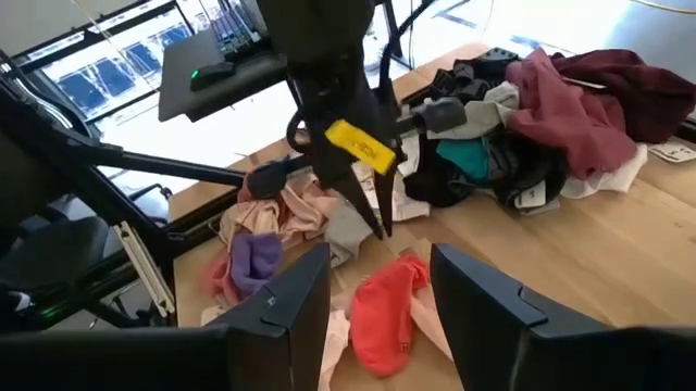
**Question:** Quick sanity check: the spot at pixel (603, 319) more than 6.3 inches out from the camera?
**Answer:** Yes.

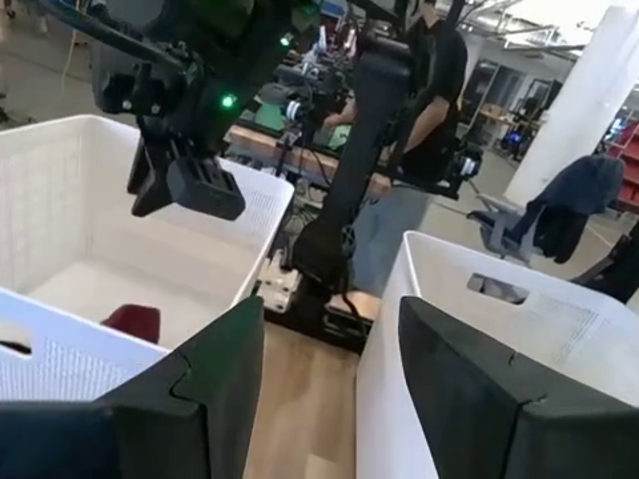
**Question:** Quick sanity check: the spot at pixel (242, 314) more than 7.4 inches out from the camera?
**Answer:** No.

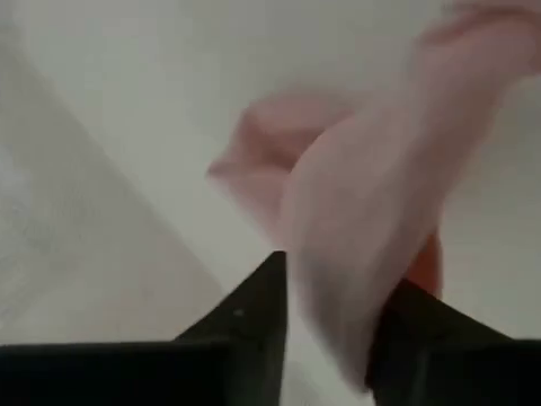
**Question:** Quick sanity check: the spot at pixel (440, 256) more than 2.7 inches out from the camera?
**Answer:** Yes.

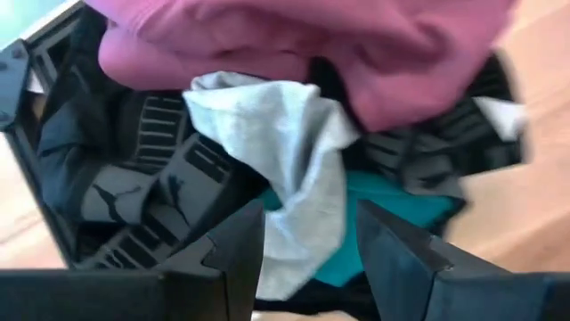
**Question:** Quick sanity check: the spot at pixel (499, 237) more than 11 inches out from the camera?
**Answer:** No.

